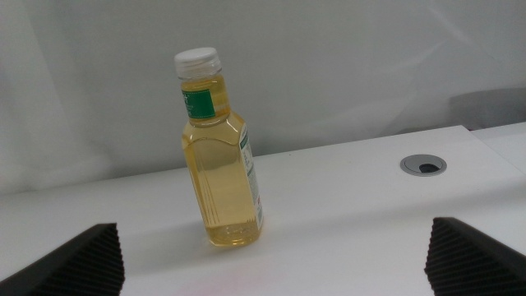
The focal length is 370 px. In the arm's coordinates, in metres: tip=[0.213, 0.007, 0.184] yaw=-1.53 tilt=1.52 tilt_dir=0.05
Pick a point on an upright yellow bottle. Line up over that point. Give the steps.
Upright yellow bottle: at (219, 156)
Spot straight below the gripper: below the picture
Error right in the picture ≈ -0.054 m
Error up in the picture ≈ 0.211 m
Picture right, in the arm's axes = (cos(yaw), sin(yaw)) = (cos(-1.53), sin(-1.53)) = (0.041, -0.999)
Picture up, in the arm's axes = (-sin(yaw), cos(yaw)) = (0.999, 0.041)
Move = error right · picture right + error up · picture up = -0.054 · (0.041, -0.999) + 0.211 · (0.999, 0.041) = (0.209, 0.063) m
Target = tip + move = (0.213, 0.007) + (0.209, 0.063) = (0.422, 0.070) m
Length of the move = √(0.209² + 0.063²) = 0.218 m
Lined up already (within 0.02 m)? 0.218 ≥ 0.02, so no
